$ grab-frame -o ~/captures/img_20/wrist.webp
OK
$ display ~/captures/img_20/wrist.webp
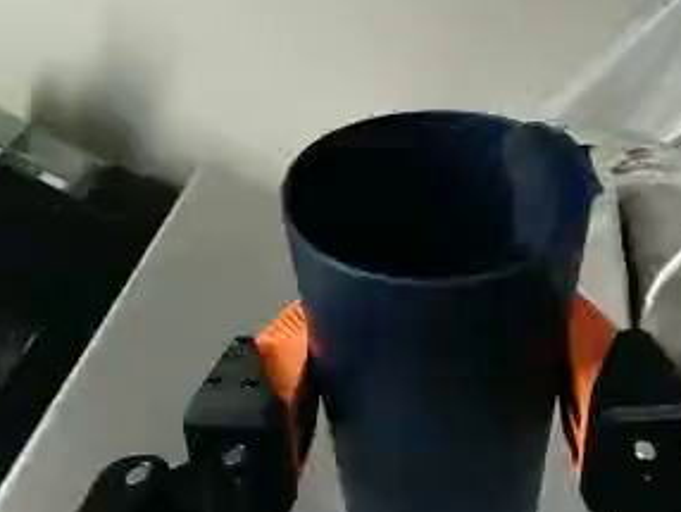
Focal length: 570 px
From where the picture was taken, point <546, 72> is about 47.3 cm away.
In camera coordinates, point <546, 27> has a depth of 44.1 cm.
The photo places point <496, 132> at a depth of 16.9 cm.
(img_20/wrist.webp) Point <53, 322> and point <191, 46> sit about 27.1 cm from each other.
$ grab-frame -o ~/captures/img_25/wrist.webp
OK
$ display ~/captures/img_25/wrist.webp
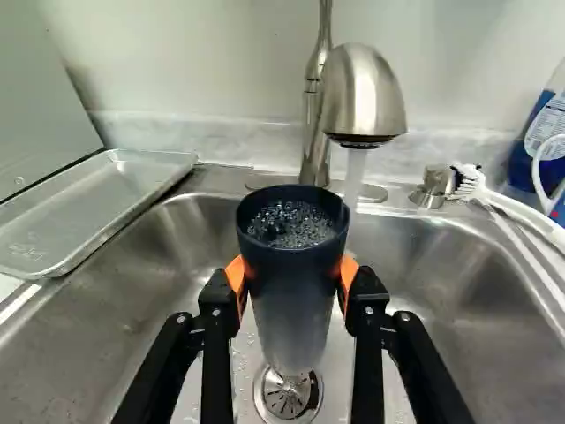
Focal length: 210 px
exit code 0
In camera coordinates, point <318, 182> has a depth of 35.1 cm.
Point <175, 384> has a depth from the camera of 10.3 cm.
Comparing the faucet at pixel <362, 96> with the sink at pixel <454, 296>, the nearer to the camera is the faucet.
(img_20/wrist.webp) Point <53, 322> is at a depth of 47.0 cm.
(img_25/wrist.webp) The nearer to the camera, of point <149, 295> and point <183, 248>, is point <149, 295>.
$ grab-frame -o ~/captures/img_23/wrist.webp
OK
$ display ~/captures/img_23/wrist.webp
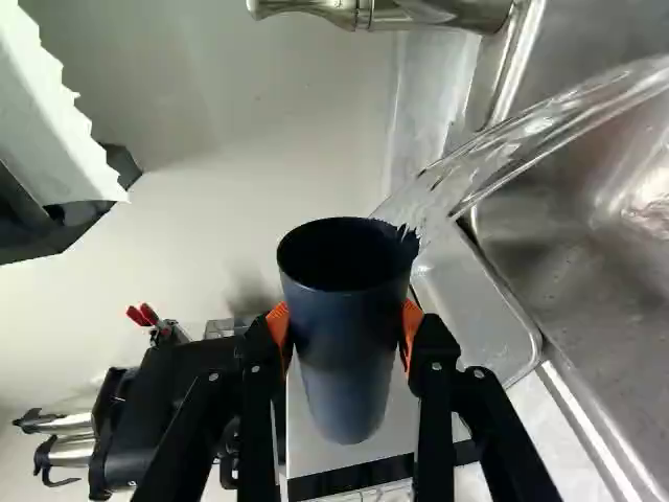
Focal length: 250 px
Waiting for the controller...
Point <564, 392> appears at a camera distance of 25.5 cm.
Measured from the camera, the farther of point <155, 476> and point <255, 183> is point <255, 183>.
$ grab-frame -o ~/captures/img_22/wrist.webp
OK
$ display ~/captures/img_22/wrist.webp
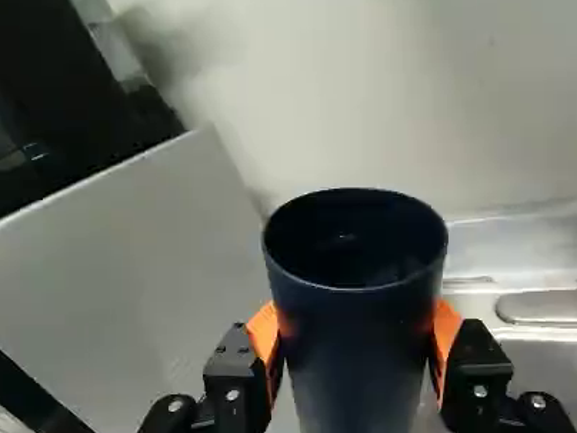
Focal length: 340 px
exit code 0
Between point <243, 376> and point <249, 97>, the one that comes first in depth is point <243, 376>.
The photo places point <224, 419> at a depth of 11.4 cm.
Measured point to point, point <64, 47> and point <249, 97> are 22.6 cm apart.
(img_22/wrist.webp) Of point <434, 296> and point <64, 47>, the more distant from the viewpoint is point <64, 47>.
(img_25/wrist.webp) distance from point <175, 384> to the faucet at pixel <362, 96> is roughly 18.1 cm
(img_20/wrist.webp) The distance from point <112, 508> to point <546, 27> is 45.2 cm.
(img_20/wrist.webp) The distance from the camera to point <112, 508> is 12.5 cm.
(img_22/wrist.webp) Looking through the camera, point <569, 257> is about 39.3 cm away.
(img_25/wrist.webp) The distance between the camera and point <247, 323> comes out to 41.4 cm.
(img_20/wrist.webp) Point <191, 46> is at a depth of 55.3 cm.
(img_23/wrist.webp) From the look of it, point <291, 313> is 12.7 cm from the camera.
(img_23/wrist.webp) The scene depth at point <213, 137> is 40.3 cm.
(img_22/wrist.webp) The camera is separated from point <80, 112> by 43.4 cm.
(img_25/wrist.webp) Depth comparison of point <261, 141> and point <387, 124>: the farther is point <261, 141>.
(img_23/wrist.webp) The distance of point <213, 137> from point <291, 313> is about 40.2 cm.
